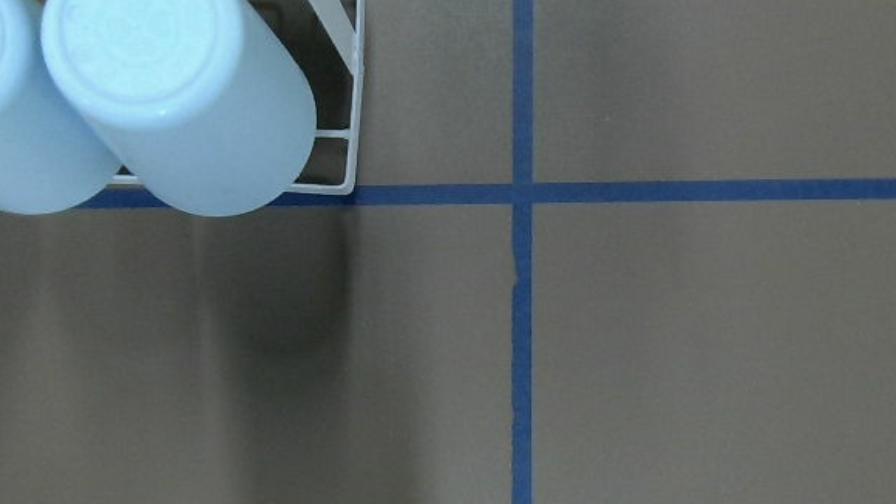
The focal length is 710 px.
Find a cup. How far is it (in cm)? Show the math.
Location: (162, 56)
Edge pixels: (105, 140), (252, 11)
Size in the image = sqrt((252 - 105)^2 + (140 - 11)^2) = 196 px
Real size ≈ 5.8 cm
Distance = focal length * real size / size in the image = 710 * 5.8 / 196 = 21.0 cm
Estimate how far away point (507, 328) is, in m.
0.350
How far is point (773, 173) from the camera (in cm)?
34.5
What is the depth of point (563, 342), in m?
0.349
